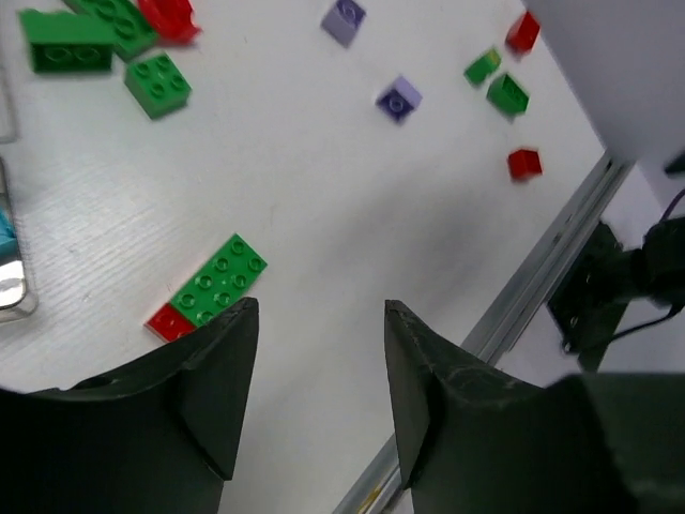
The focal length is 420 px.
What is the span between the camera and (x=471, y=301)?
1.401 feet

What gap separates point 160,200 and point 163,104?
67mm

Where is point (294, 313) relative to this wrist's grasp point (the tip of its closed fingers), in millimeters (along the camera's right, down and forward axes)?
(-25, 24, 176)

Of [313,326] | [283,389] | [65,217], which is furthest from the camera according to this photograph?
[313,326]

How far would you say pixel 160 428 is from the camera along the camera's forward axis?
69 mm

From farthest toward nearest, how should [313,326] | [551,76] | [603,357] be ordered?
[551,76] > [603,357] > [313,326]

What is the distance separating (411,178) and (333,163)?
0.090 metres

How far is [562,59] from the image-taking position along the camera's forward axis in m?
0.661

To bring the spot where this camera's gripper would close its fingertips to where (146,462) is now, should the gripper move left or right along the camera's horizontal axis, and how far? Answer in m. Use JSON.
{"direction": "left", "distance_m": 0.024}

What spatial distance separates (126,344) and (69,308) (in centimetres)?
3.9

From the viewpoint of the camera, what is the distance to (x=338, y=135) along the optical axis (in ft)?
1.260

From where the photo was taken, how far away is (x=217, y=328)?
0.364 feet

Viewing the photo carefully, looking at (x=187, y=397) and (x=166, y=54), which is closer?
(x=187, y=397)

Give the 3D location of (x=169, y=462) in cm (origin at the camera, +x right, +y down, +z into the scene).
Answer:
(-2.9, 3.6, 7.4)

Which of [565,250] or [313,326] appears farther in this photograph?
[565,250]

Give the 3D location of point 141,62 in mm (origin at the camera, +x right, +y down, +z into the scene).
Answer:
(-131, -134, 282)

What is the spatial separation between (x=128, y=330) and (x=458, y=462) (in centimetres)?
25.1

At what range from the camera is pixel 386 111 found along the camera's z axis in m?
0.421

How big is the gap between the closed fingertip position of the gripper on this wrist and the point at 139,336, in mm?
171

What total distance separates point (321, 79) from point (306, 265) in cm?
17.7

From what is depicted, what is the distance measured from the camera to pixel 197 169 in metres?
0.310

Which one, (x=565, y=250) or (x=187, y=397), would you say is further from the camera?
(x=565, y=250)

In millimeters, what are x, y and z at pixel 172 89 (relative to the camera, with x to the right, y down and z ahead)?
(-114, -121, 294)

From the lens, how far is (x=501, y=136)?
0.513m

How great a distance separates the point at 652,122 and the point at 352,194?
56.9 centimetres

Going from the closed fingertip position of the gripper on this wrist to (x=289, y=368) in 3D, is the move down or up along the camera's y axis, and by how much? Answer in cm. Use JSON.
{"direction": "down", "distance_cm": 6.4}

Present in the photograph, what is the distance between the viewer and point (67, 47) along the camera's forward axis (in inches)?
10.25
